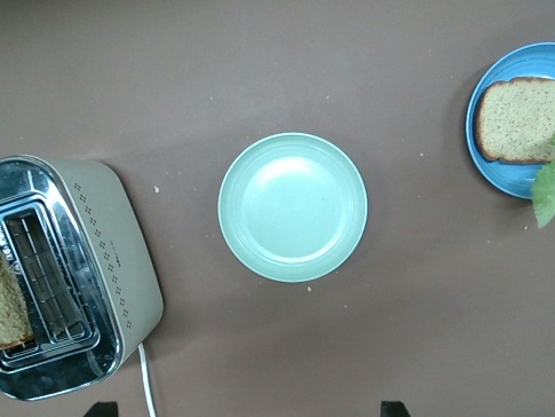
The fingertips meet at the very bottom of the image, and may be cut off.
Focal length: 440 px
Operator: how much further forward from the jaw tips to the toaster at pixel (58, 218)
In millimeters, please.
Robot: 279 mm
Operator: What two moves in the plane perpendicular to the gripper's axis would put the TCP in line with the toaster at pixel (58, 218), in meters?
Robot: Left by 0.209 m; up by 0.063 m
